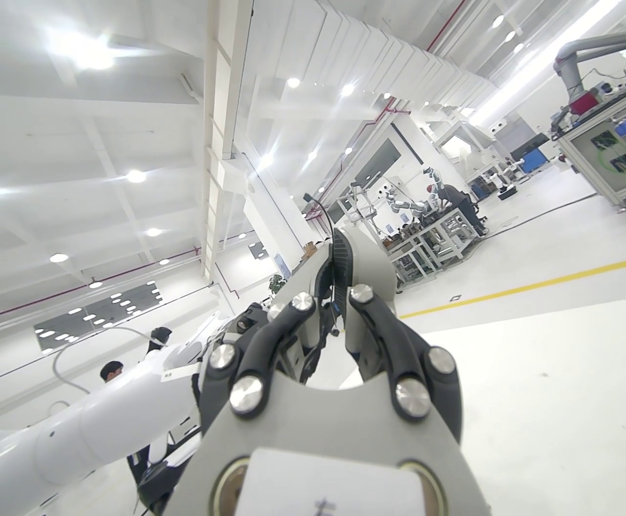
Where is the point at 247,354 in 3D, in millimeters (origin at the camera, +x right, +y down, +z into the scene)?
(-27, 37, 70)

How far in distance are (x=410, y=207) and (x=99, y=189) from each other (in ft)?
16.695

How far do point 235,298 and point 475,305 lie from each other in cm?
569.9

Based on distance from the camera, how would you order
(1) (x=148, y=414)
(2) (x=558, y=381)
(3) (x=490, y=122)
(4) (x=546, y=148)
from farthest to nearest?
(3) (x=490, y=122)
(4) (x=546, y=148)
(2) (x=558, y=381)
(1) (x=148, y=414)

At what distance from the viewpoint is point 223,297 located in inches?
237.86

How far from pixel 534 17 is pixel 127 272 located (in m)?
10.823

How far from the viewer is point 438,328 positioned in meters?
2.137

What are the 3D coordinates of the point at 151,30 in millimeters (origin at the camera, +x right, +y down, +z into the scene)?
(-1783, -2093, 2155)

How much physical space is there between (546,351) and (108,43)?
3767 millimetres

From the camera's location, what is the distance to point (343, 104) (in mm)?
4262

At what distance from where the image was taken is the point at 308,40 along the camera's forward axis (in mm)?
2778

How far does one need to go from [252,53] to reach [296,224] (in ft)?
8.014

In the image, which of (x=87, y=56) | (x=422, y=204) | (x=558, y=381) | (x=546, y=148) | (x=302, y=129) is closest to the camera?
(x=558, y=381)

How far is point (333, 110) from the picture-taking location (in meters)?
4.276

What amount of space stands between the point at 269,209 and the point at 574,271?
3918mm

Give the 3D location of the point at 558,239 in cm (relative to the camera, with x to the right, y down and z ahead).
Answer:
(249.2, -1.7, 239.3)

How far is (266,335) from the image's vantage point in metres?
0.075

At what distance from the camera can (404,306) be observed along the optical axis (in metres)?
3.306

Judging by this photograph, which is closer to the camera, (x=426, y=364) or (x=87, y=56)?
(x=426, y=364)

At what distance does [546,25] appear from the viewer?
448.5cm

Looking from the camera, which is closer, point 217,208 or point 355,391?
point 355,391

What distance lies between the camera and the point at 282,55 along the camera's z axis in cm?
278.9

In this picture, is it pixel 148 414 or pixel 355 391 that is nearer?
pixel 355 391
